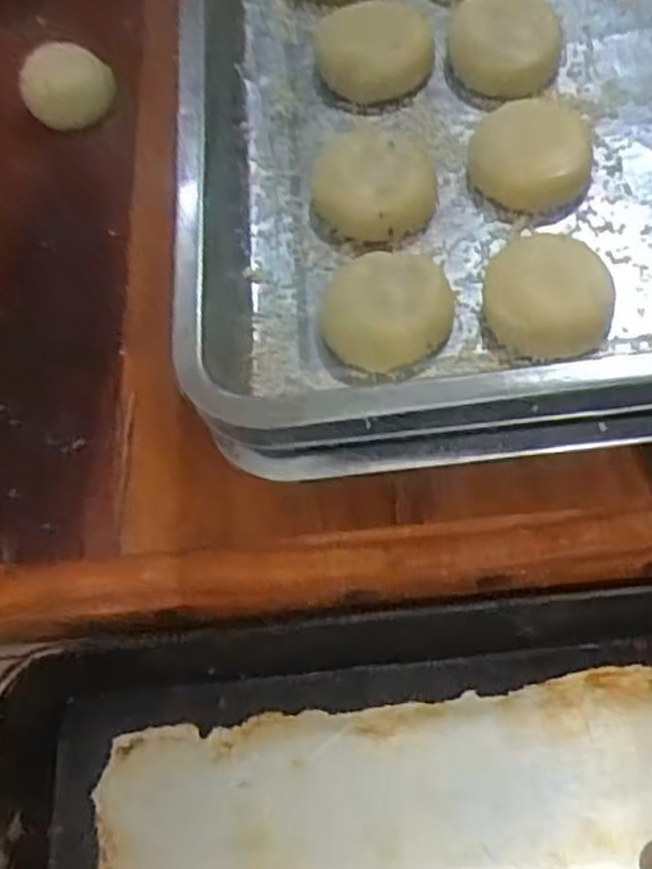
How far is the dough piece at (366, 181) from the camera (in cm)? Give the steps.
Edge pixels: (310, 187), (437, 187)
Actual size ≈ 6.3 cm
Apparent size = 437 − 310 = 127 px
Focal length ≈ 870 px
Distance = focal length × actual size / apparent size = 870 × 6.3 / 127 = 43.2 cm
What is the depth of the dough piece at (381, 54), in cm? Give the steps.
Edge pixels: (313, 52), (435, 52)
Actual size ≈ 6.5 cm
Apparent size = 435 − 313 = 122 px
Distance = focal length × actual size / apparent size = 870 × 6.5 / 122 = 46.4 cm
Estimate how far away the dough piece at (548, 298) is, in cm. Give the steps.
Edge pixels: (481, 298), (615, 298)
Actual size ≈ 6.1 cm
Apparent size = 615 − 481 = 134 px
Distance = focal length × actual size / apparent size = 870 × 6.1 / 134 = 39.6 cm
